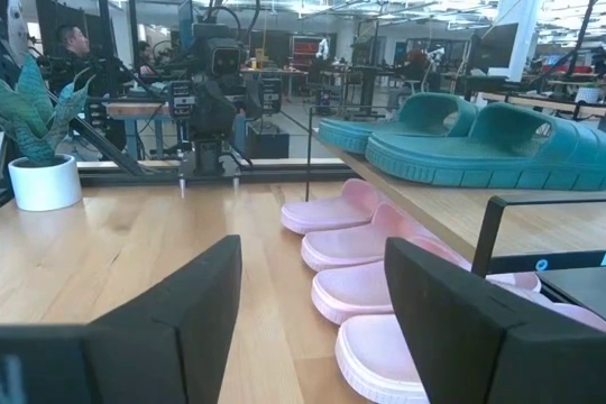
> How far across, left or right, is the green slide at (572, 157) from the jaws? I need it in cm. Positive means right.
23.9
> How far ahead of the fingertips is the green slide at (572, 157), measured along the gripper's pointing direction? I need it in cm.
20.6
